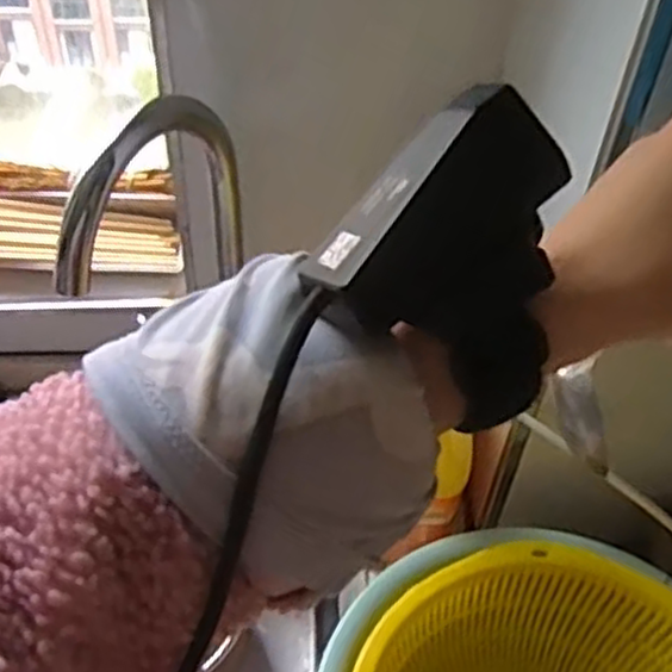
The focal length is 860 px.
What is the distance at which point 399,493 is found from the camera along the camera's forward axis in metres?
0.25

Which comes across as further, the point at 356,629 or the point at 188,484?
the point at 356,629

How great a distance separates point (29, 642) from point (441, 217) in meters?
0.15

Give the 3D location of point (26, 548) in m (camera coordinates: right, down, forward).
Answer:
(-0.081, 0.056, 0.213)

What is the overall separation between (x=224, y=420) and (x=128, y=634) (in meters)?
0.07

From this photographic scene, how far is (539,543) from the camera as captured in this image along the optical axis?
61.0 centimetres

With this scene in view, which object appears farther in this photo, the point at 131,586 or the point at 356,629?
the point at 356,629

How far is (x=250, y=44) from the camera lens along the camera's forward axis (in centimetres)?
66.7

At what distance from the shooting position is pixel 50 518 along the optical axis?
21.3 centimetres

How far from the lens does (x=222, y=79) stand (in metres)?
0.68

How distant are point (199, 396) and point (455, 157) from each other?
0.09m

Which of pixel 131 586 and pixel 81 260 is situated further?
pixel 81 260

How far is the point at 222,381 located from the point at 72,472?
0.05 meters

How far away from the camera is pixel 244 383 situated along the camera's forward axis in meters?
0.23

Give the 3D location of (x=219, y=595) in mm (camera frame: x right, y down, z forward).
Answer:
(-33, 73, 233)

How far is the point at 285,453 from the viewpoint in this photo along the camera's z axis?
0.763 ft

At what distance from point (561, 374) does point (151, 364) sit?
19.1 centimetres

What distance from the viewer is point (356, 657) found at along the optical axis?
545mm

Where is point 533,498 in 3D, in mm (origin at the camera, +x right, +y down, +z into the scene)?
(159, 136, 723)

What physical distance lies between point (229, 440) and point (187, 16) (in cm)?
48.6

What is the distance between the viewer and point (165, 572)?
0.23 metres
